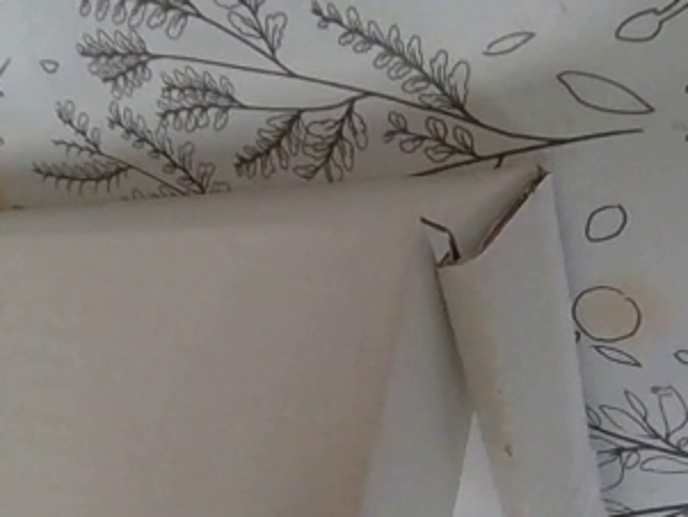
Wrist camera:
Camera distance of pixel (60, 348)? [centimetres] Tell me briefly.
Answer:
Measured from the camera, pixel (60, 348) is 12.9 centimetres away.
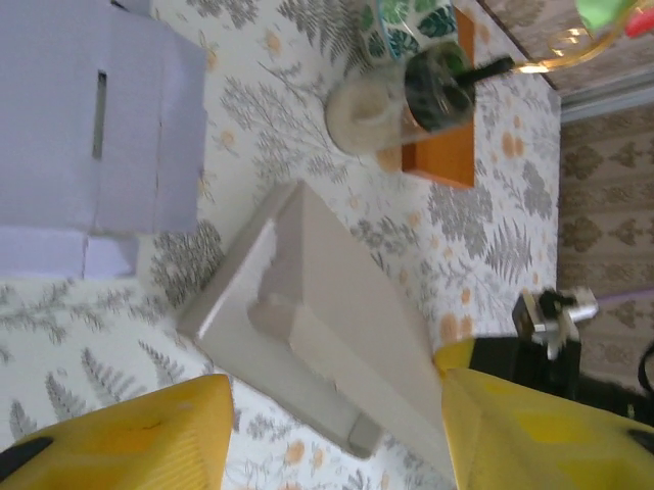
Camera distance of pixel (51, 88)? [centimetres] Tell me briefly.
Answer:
Measured from the camera, pixel (51, 88) is 20.9 centimetres away.
